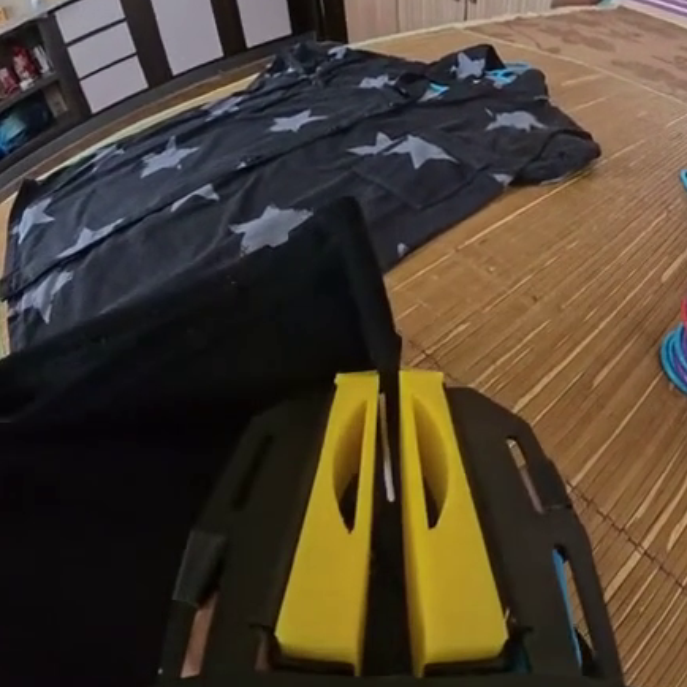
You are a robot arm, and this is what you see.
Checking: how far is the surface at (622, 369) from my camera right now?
about 11.2 inches

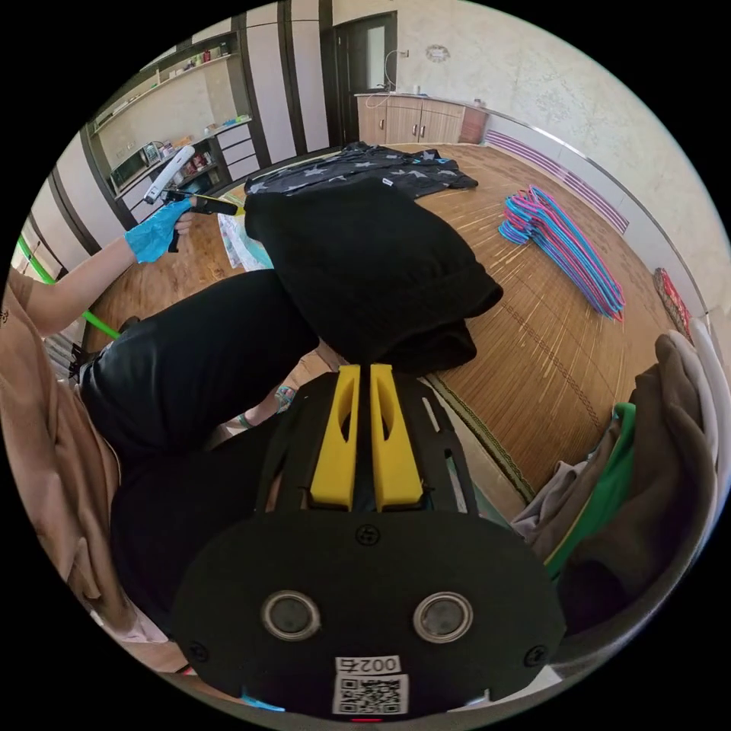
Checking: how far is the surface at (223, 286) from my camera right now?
about 10.3 inches

